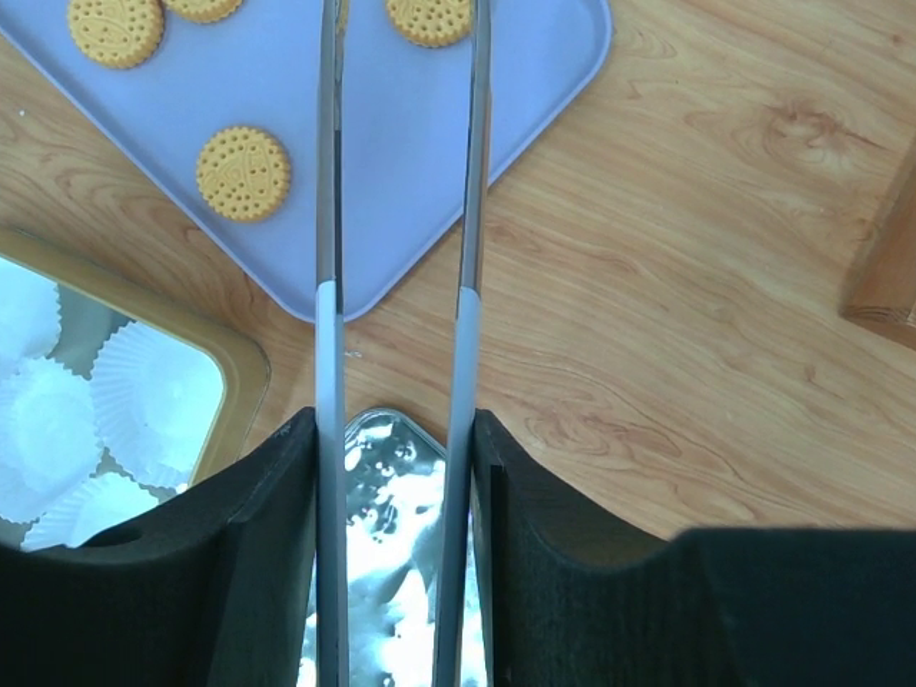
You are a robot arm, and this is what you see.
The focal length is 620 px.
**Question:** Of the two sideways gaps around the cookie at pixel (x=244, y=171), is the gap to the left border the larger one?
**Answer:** No.

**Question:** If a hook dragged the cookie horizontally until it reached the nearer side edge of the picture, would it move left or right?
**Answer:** Left.

